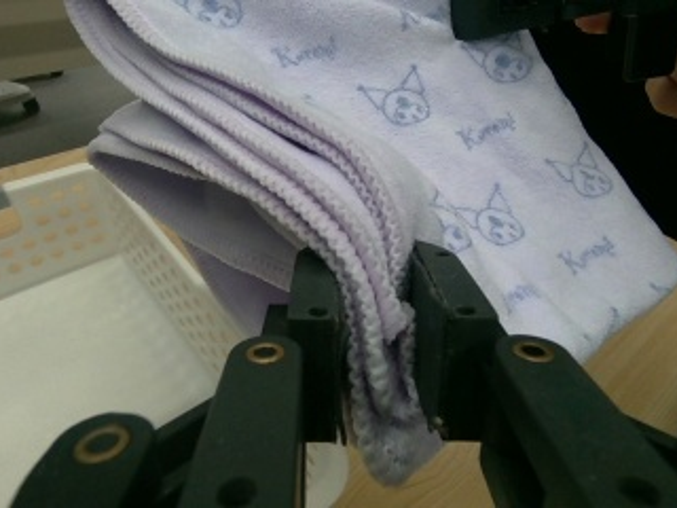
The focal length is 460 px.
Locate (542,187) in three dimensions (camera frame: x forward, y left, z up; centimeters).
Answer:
(17.7, -7.8, 2.6)

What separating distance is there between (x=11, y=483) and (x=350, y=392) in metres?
0.258

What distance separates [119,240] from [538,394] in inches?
14.18

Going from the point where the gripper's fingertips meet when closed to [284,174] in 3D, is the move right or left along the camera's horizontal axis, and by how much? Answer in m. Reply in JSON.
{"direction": "left", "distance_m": 0.018}

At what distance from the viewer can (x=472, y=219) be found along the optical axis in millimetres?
163

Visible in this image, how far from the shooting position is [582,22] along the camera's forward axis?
184mm

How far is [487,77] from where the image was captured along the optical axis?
0.189 m

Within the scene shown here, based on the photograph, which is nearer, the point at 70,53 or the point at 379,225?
the point at 379,225

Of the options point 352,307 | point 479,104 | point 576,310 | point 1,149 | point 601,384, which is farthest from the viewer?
point 1,149

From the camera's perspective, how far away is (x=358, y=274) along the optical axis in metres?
0.091

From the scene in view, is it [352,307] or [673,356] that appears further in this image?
[673,356]

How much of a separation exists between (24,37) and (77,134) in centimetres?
43.3

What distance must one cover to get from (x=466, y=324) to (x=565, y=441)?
0.026 m

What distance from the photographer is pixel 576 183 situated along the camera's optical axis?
18.2cm

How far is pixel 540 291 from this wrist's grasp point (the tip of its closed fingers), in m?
0.077

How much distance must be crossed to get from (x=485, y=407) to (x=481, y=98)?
14.2 centimetres

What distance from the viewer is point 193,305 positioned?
27.4cm

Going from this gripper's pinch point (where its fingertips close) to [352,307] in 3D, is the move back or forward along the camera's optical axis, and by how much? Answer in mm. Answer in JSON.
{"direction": "back", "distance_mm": 18}

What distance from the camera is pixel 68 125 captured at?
1609 mm

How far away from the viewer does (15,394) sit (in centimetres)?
28.2

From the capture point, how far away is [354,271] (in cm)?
9.1

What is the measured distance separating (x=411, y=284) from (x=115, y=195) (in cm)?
28.4

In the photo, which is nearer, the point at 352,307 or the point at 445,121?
the point at 352,307

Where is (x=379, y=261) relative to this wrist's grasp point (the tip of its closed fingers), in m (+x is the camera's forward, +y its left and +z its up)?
(-0.017, -0.002, 0.001)

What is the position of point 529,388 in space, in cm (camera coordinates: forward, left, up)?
(6.3, -2.6, -1.8)

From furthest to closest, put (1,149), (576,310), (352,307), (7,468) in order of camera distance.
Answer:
(1,149)
(7,468)
(576,310)
(352,307)

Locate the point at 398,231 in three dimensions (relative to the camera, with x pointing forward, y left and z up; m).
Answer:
(0.100, -0.013, 0.005)
